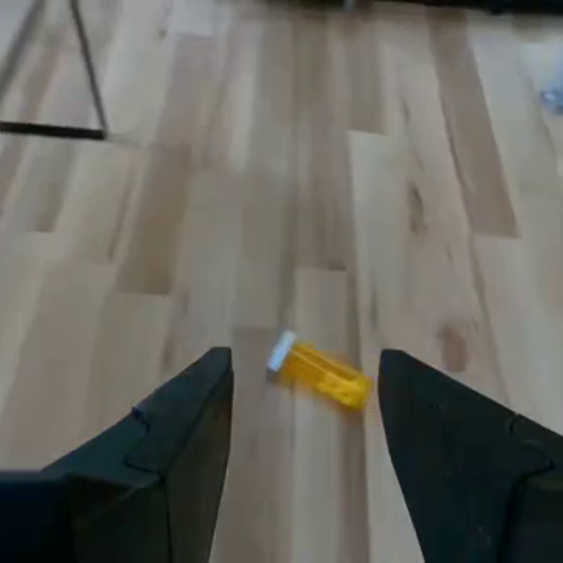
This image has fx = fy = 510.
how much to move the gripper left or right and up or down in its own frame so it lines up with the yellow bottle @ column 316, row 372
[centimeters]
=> right: 1.9 cm, down: 10.5 cm
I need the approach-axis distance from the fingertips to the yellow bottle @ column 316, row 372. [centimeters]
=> 18.5 cm
